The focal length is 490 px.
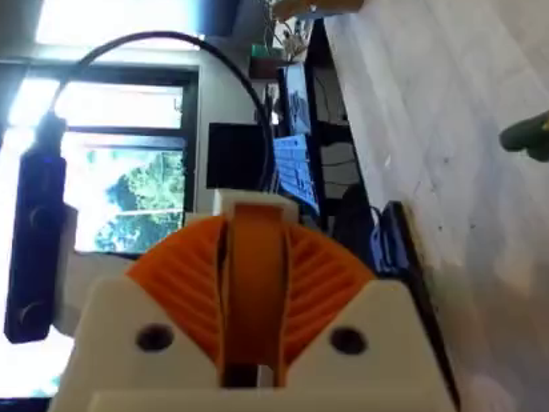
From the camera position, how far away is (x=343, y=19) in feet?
2.345

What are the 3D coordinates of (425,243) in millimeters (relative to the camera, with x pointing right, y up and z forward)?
(130, -32, 435)

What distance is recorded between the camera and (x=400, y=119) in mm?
498

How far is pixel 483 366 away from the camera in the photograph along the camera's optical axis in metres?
0.345

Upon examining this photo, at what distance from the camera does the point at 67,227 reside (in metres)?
0.290

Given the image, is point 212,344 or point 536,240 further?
point 536,240

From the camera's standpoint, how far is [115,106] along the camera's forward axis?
10.983 ft

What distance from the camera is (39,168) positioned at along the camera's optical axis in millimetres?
276

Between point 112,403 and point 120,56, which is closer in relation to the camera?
point 112,403

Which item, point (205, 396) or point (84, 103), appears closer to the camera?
point (205, 396)

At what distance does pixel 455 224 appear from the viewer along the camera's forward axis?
38.8 cm

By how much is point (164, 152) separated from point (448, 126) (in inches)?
120.07

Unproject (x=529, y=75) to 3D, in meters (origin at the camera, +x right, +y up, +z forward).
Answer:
(0.154, 0.079, 0.308)

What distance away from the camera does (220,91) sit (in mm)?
3480

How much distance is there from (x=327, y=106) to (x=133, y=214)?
236.6 cm

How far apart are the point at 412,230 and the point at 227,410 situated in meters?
0.400

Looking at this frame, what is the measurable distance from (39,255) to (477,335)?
0.972 feet

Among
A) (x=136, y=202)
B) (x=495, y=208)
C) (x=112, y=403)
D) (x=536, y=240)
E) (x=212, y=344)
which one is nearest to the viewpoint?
(x=112, y=403)

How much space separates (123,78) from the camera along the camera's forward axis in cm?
342.1

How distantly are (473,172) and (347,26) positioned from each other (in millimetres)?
407

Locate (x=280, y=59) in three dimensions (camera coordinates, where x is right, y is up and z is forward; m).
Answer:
(0.019, 0.518, 1.725)

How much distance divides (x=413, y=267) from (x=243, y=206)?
1.021 ft

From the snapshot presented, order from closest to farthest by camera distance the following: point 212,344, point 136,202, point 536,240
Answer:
point 212,344, point 536,240, point 136,202
